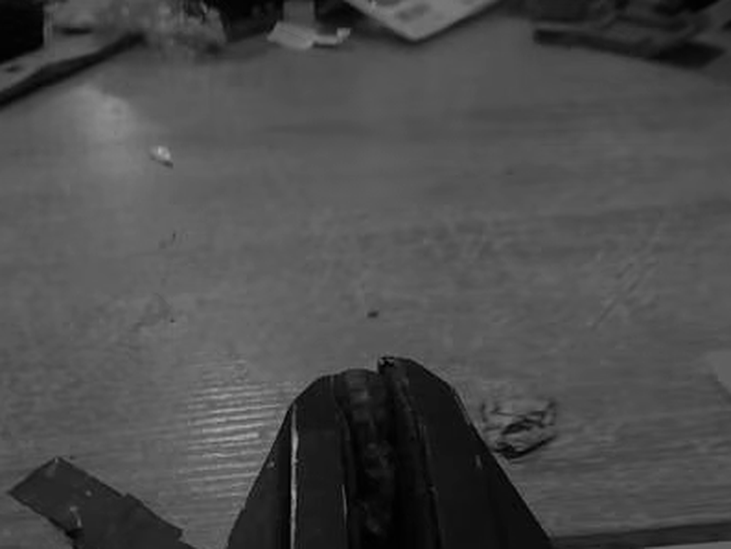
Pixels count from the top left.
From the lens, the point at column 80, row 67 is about 0.509 meters away.
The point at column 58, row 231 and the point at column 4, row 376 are 0.102 meters apart.
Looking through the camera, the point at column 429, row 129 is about 0.406 meters away.
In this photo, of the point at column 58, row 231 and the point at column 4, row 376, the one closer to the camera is the point at column 4, row 376.
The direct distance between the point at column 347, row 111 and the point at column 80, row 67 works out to 0.210 meters.
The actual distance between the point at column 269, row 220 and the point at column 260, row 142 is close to 0.088 meters.
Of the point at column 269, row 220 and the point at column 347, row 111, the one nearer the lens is the point at column 269, row 220.
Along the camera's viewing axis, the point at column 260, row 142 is 0.403 meters out.
